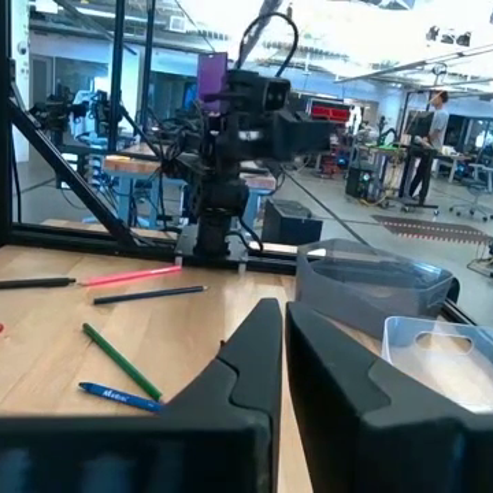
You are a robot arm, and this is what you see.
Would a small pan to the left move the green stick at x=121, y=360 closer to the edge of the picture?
no
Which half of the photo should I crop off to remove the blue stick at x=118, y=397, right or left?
left
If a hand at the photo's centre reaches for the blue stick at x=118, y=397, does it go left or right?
left
